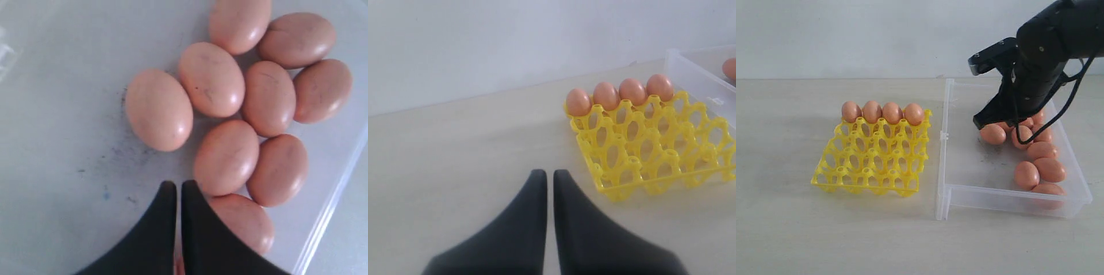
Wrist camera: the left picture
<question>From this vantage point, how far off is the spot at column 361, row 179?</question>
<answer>approximately 27.4 centimetres</answer>
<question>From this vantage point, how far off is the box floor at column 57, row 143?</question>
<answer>approximately 20.3 centimetres</answer>
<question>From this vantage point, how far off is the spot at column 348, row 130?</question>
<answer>approximately 27.2 centimetres</answer>
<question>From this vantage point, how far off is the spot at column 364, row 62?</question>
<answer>approximately 28.0 centimetres</answer>
